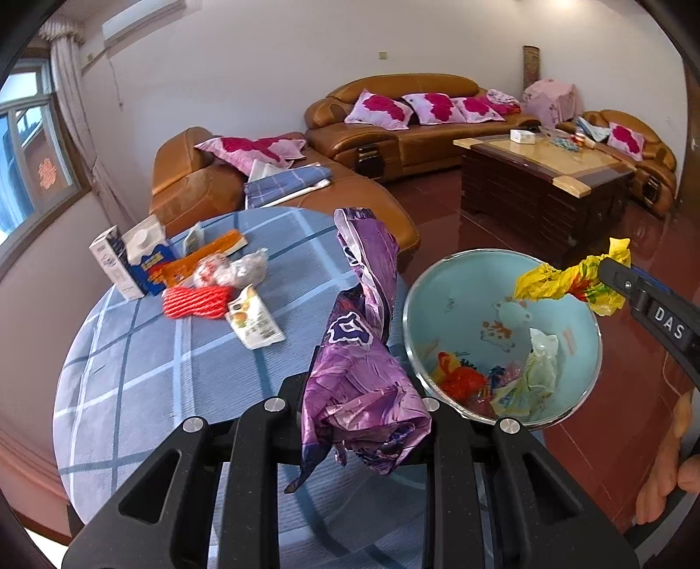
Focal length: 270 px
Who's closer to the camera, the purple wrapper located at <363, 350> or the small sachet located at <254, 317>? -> purple wrapper
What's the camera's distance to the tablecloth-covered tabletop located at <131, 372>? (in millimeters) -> 248
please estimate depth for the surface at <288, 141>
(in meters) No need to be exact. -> 1.67
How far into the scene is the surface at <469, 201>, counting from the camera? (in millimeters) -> 1432
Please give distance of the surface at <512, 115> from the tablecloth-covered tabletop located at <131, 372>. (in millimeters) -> 3203
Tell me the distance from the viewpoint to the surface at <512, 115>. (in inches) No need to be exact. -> 78
